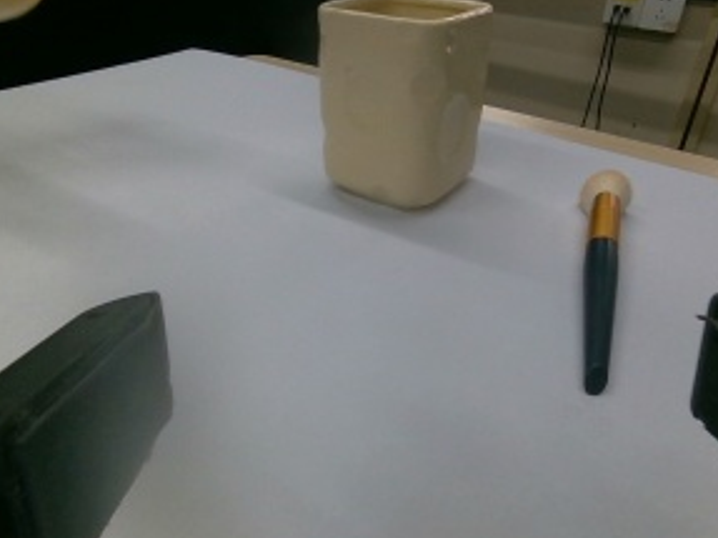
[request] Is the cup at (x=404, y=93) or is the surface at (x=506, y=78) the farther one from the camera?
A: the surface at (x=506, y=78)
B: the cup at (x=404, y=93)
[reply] A
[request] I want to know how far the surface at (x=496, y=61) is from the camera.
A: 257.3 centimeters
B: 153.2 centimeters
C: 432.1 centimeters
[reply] B
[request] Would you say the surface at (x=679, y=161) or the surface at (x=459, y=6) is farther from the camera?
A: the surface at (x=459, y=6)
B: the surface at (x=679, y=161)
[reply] B
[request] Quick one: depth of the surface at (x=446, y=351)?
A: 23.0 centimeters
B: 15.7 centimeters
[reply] A
